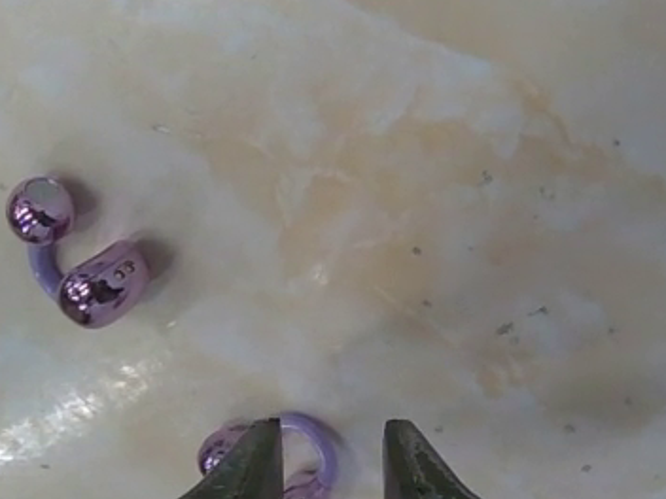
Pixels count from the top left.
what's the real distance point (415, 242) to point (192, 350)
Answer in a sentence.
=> My estimate is 5.3 cm.
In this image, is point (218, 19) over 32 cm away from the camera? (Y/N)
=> N
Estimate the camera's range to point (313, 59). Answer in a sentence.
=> I'd estimate 13.9 cm.
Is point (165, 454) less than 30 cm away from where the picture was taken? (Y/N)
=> Y
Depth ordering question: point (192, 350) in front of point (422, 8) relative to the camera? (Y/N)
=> N
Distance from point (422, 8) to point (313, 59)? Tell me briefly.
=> 2.0 cm
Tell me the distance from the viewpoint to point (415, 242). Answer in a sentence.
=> I'd estimate 14.8 cm.
